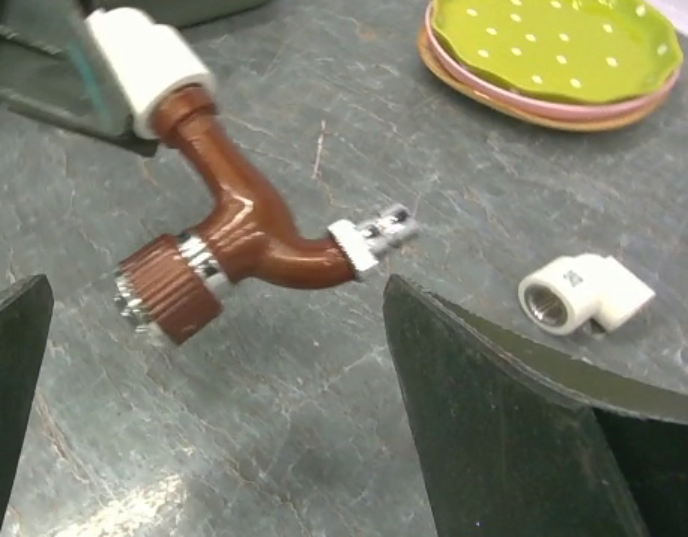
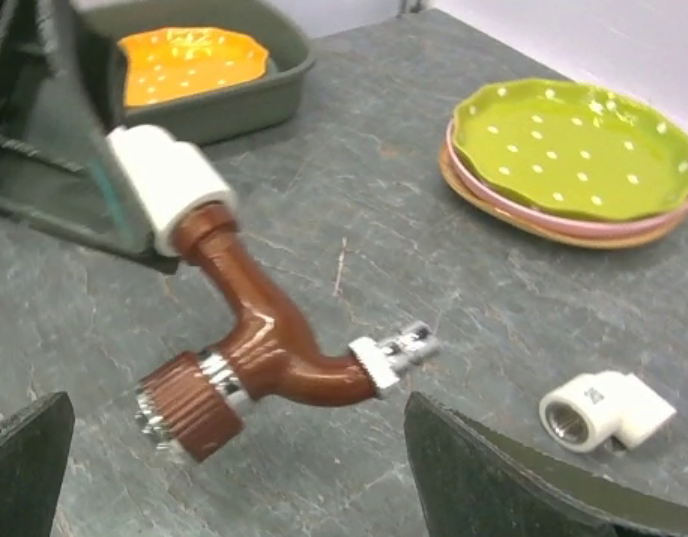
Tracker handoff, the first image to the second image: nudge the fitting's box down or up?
down
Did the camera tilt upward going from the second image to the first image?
no
